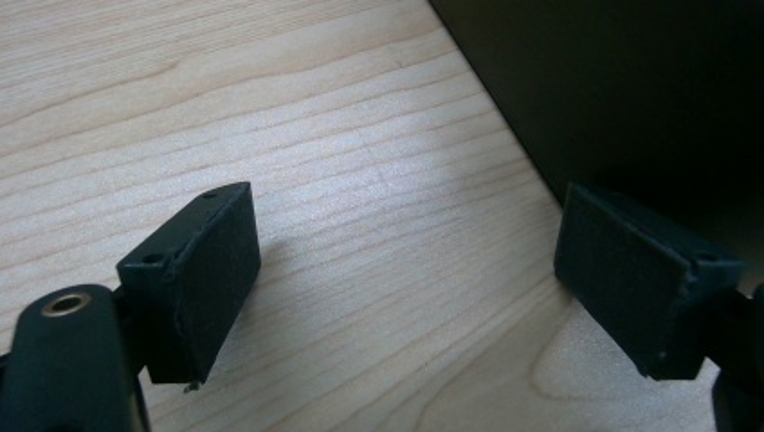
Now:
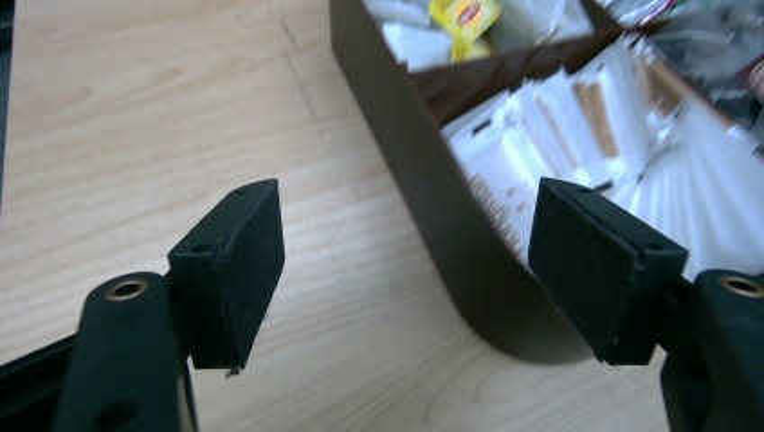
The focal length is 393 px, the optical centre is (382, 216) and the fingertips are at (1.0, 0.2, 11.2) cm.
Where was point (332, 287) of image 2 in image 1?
[368, 185]
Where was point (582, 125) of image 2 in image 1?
out of view
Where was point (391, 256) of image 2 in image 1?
[456, 140]
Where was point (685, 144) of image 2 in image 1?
out of view
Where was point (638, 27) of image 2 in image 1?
out of view
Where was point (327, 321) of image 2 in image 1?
[364, 233]
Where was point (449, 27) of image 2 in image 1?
out of view
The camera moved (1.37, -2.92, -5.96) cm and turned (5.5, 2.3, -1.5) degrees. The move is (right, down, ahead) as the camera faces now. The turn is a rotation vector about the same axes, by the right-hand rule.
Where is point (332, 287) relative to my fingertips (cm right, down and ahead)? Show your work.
Match in image 1: (368, 185)
Lens distortion: small
Without the rotation = (368, 185) rotated by (-5.5, -2.3, 1.5) degrees = (353, 222)
Disparity in y = 222 − 287 = -65 px
Pixels from centre = 222 − 216 = 6 px
Depth = (focal length × move down − pixels from centre × move ahead) ÷ disparity = (393 × (-2.92) − 6 × (-5.96)) ÷ (-65) = (-1147.56 − (-35.76)) ÷ (-65) = -1111.8 ÷ (-65) = 17.1 cm
Right of the camera = (x − centre x) × depth ÷ focal length = (332 − 382) × 17.1 ÷ 393 = -2.2 cm
Down from the camera = (y − centre y) × depth ÷ focal length = (287 − 216) × 17.1 ÷ 393 = 3.1 cm
From the fingertips = (right, down, depth) − fingertips = (-2.2, 3.1, 17.1) − (1.0, 0.2, 11.2) = (-3.2, 2.9, 5.9) cm
Between the fingers? no
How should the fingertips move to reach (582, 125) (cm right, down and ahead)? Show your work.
Match in image 1: out of view, so can't triangulate
Depth ≈ 16.7 cm
Right of the camera = (x − centre x) × depth ÷ focal length = (582 − 382) × 16.7 ÷ 393 = 8.5 cm
Down from the camera = (y − centre y) × depth ÷ focal length = (125 − 216) × 16.7 ÷ 393 = -3.9 cm
From the fingertips = (right, down, depth) − fingertips = (8.5, -3.9, 16.7) − (1.0, 0.2, 11.2) = (7.5, -4.1, 5.5) cm
Between the fingers? no
